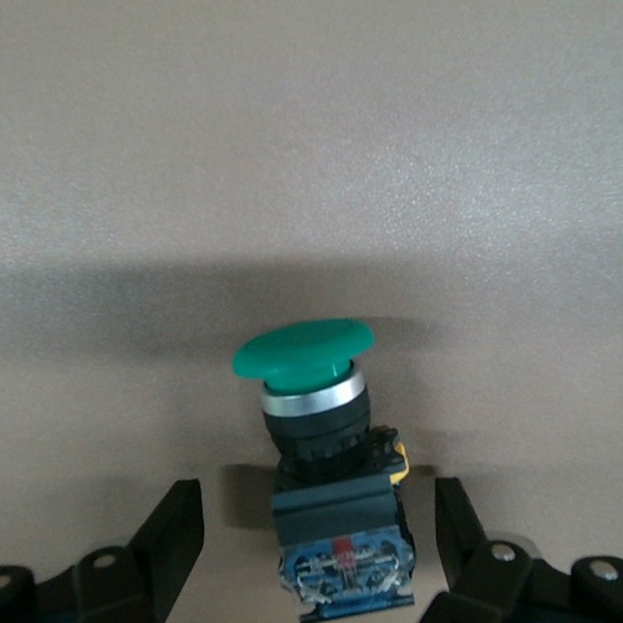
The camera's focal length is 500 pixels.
(1) which direction should the robot hand go, and how much, to face the green cap straight on
(in centimetres) Answer in JSON. Positive means right and down.
Solution: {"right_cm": -0.2, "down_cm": -5.2}
